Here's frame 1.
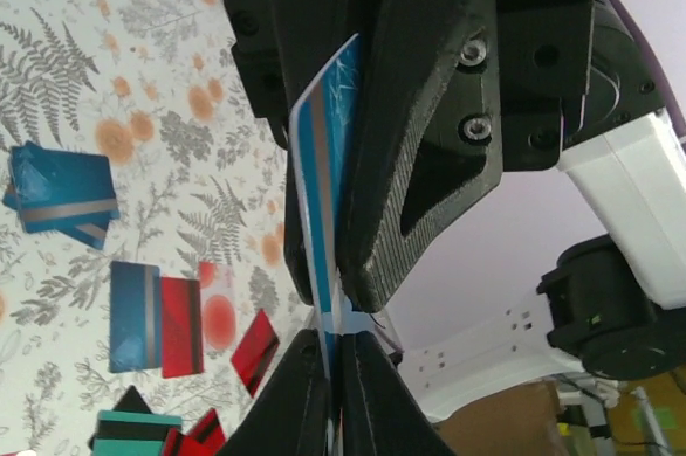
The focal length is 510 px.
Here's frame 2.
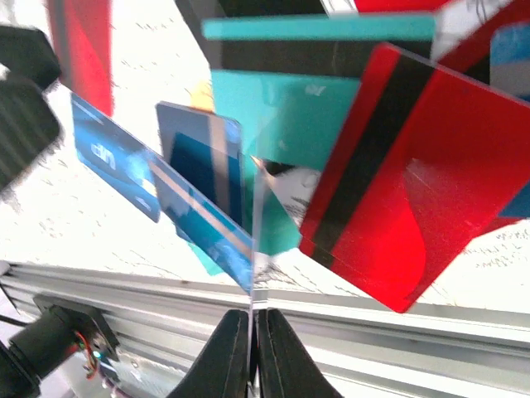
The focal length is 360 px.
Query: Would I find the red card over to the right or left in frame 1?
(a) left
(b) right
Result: (a) left
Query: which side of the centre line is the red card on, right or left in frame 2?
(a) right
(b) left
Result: (a) right
